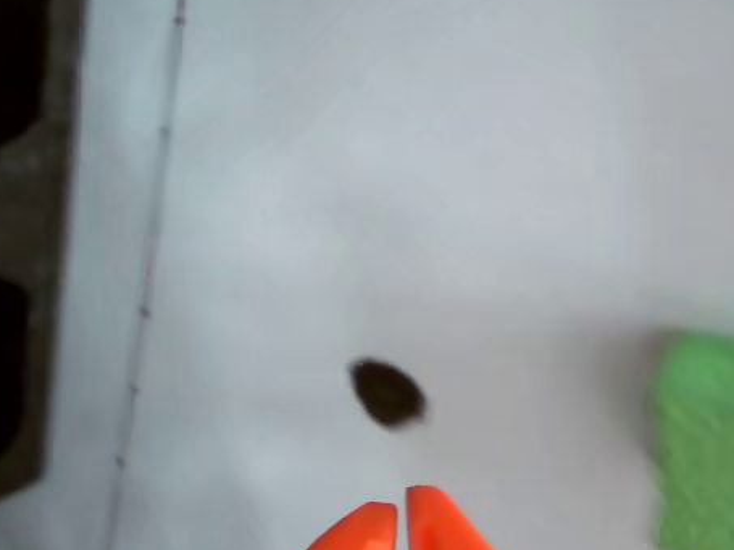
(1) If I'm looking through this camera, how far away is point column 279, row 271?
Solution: It's about 0.185 meters away.
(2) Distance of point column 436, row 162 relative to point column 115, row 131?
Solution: Just about 0.134 meters.
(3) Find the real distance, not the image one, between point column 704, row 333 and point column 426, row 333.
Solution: Roughly 0.069 meters in a straight line.
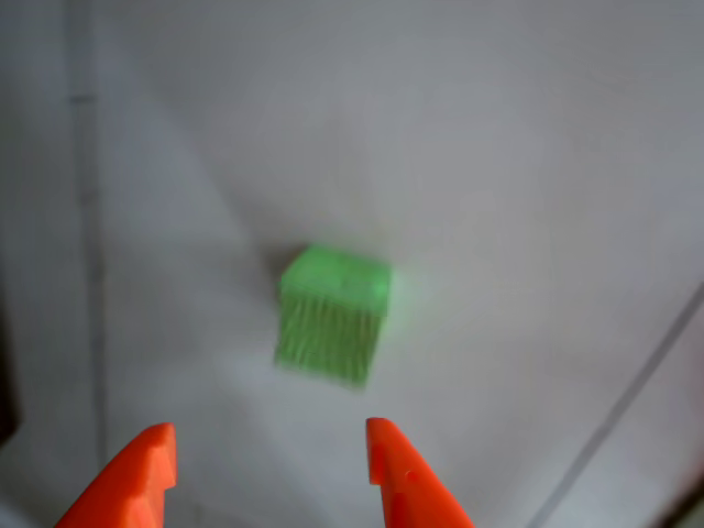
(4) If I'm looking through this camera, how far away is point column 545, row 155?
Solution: It's about 0.123 meters away.
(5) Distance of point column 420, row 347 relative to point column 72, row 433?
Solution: Just about 0.192 meters.
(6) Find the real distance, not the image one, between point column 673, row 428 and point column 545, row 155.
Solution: Roughly 0.122 meters in a straight line.
